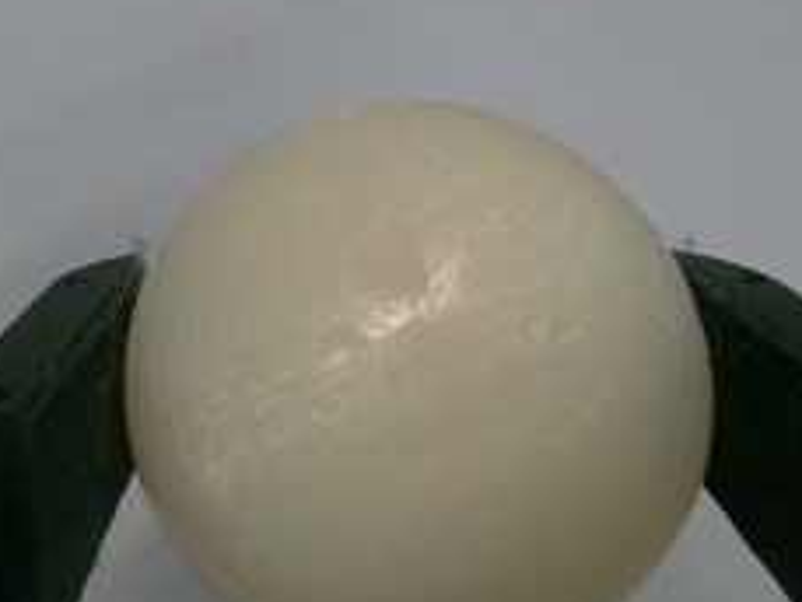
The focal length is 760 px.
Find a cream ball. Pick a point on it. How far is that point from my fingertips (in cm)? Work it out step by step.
Where the fingertips would meet: pixel (390, 309), depth ≈ 11.4 cm
Cream ball: pixel (422, 379), depth ≈ 7.1 cm
Ahead = object depth − fingertip depth = 7.1 − 11.4 = -4.3 cm
Right of the fingertips ≈ -0.1 cm
Down from the fingertips ≈ 0.4 cm
Straight-line distance = √(ahead² + right² + down²) = √((-4.3)² + (-0.1)² + 0.4²) = 4.3 cm
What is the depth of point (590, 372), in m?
0.07
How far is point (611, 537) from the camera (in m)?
0.07
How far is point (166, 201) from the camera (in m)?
0.19
